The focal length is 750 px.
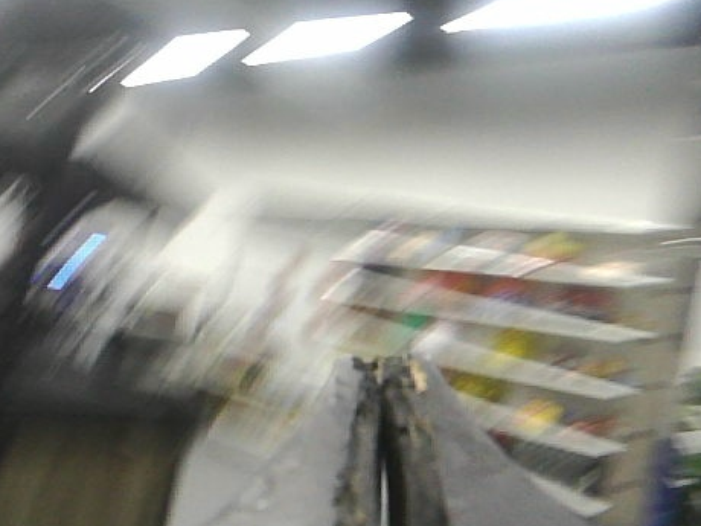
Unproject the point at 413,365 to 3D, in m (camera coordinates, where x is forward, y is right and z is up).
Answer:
(0.116, 0.010, -0.016)

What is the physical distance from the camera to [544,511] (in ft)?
0.237

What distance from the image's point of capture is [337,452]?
8.7 cm

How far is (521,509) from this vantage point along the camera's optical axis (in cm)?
7.3

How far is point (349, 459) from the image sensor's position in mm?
85

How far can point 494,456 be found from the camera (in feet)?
0.283

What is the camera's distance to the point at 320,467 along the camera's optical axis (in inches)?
3.29

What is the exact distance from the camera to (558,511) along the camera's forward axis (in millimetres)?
72

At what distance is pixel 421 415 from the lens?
9.8 cm

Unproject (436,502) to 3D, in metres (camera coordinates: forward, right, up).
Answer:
(0.077, 0.009, -0.024)

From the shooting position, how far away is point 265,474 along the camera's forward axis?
82 mm

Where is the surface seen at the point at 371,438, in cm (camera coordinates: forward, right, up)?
(10.1, 0.3, -2.3)
